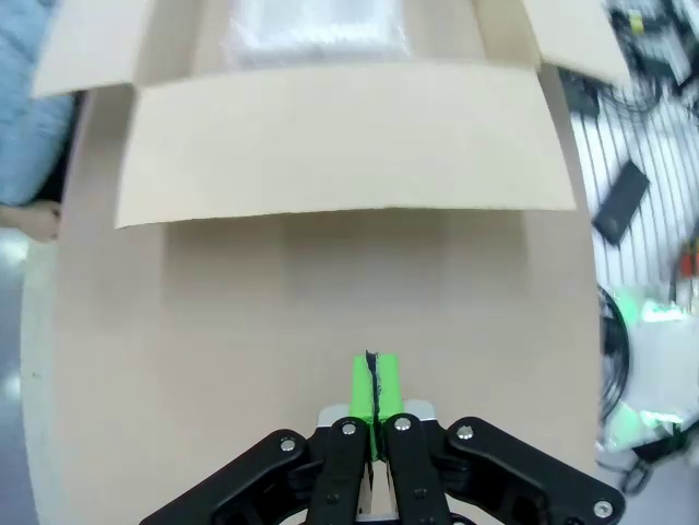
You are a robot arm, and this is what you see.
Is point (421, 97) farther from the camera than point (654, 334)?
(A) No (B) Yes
A
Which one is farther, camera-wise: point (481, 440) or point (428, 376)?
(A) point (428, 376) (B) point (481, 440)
A
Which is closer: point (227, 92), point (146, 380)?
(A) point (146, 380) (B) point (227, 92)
B
